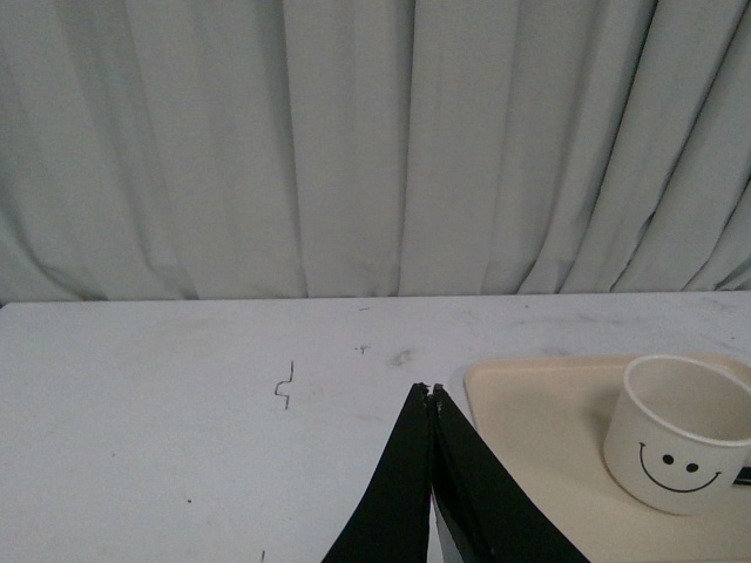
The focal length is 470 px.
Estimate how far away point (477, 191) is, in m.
0.515
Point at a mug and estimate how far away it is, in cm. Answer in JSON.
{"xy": [681, 435], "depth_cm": 30.0}
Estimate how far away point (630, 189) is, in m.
0.517
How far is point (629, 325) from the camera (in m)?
0.566
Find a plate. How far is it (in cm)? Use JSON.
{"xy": [534, 411], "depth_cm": 44.3}
